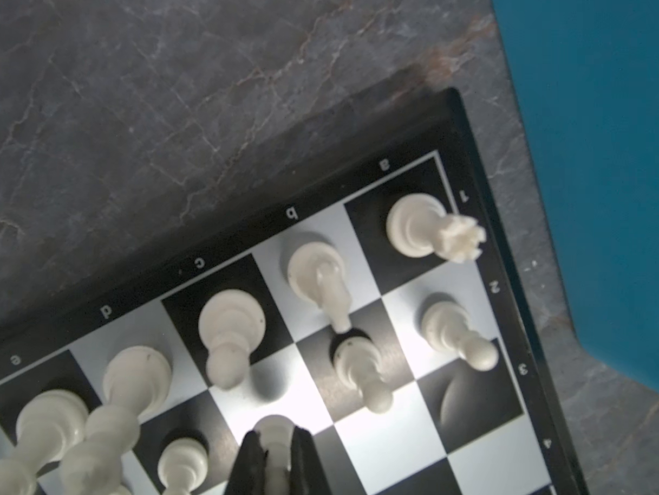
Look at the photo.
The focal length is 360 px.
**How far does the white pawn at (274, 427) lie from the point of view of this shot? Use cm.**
The range from the camera to the white pawn at (274, 427) is 10.5 centimetres.

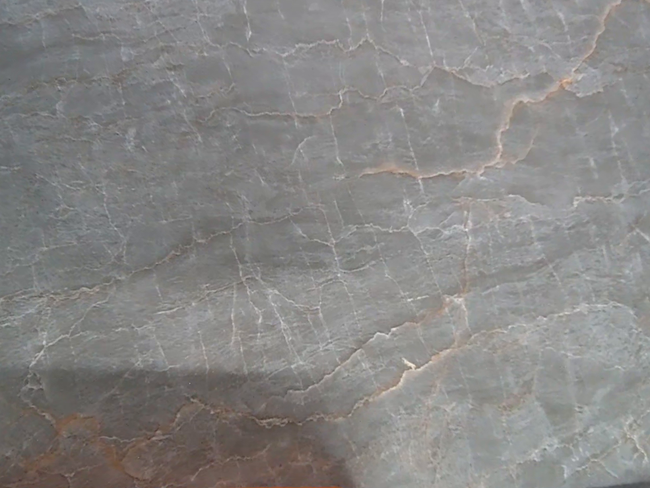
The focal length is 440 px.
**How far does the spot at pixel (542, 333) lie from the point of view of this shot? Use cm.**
The range from the camera to the spot at pixel (542, 333) is 22.6 centimetres.

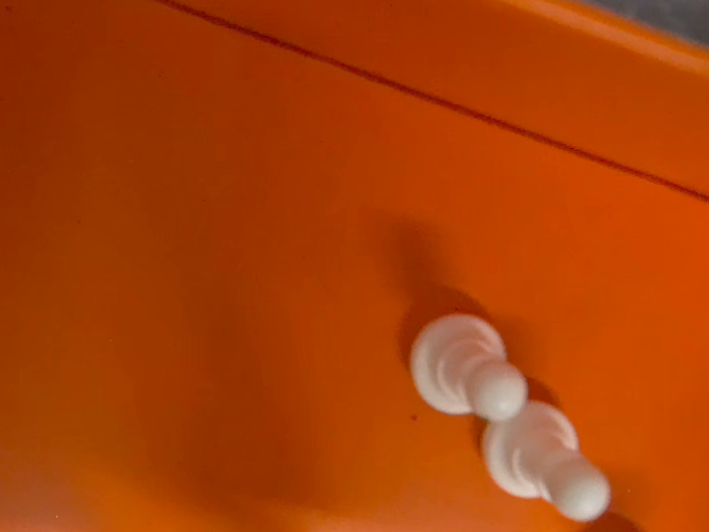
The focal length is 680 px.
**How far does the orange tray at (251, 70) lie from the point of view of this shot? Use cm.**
The range from the camera to the orange tray at (251, 70) is 11.0 centimetres.

